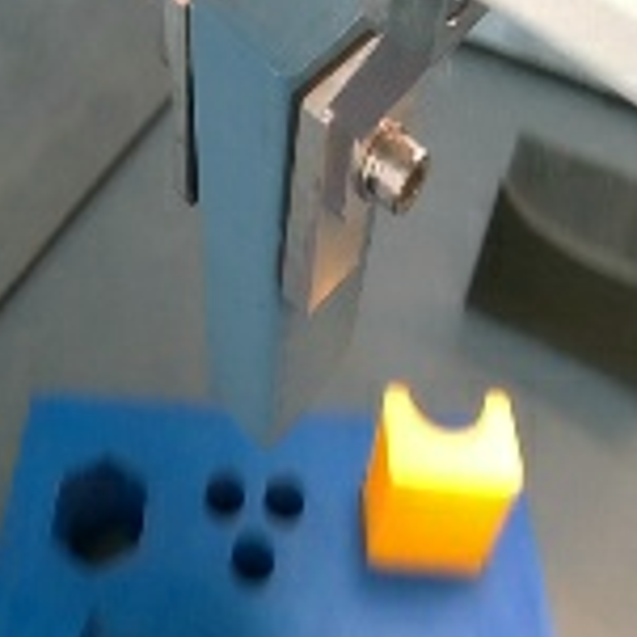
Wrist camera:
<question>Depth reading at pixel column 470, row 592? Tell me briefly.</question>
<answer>That's 0.280 meters.</answer>
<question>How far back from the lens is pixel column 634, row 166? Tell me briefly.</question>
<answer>Roughly 0.531 meters from the viewpoint.</answer>
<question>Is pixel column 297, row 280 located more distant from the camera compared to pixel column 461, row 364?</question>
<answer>no</answer>
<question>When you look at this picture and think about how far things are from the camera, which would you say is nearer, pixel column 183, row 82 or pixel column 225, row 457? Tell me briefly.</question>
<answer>The closer one is pixel column 183, row 82.</answer>
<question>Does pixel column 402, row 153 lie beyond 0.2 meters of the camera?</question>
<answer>no</answer>
